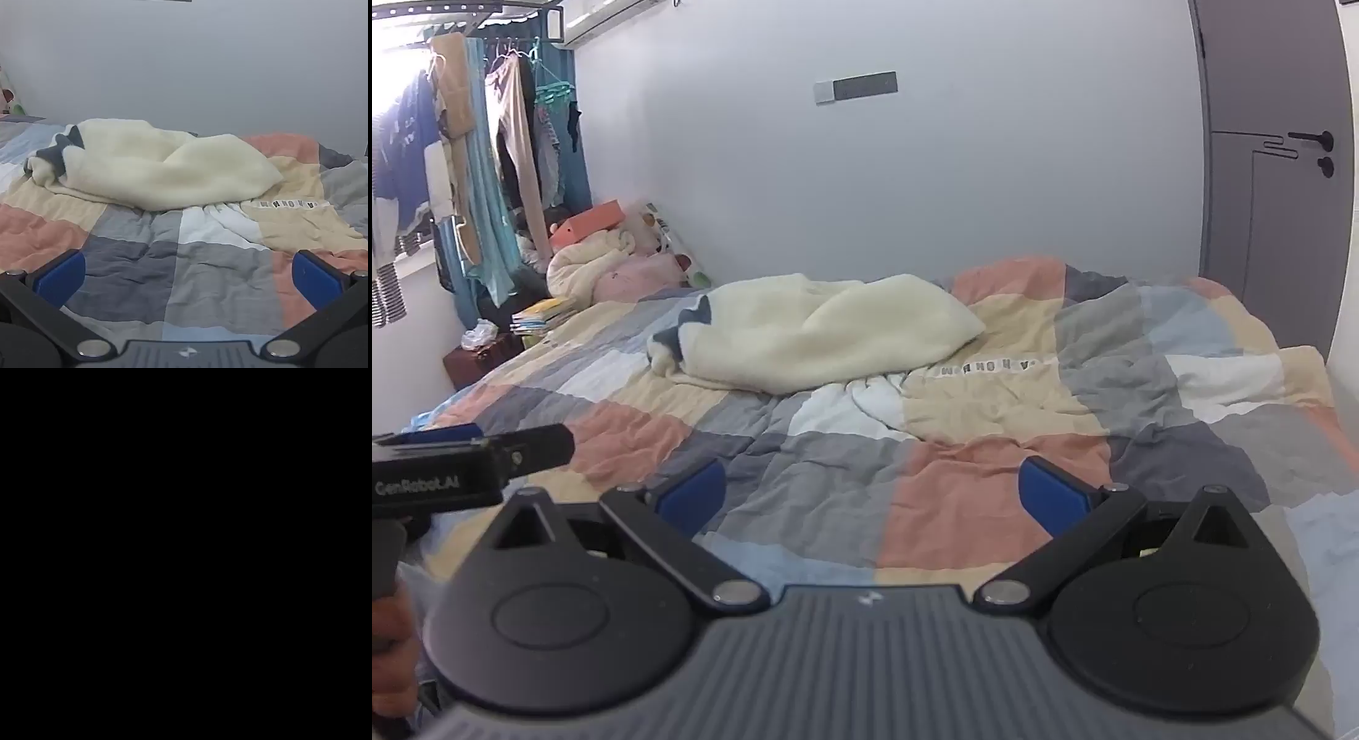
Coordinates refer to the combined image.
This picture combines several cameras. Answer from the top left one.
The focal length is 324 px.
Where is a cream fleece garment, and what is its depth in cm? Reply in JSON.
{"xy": [164, 165], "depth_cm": 62.0}
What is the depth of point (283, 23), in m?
1.633
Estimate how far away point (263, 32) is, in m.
1.661
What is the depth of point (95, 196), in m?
0.583
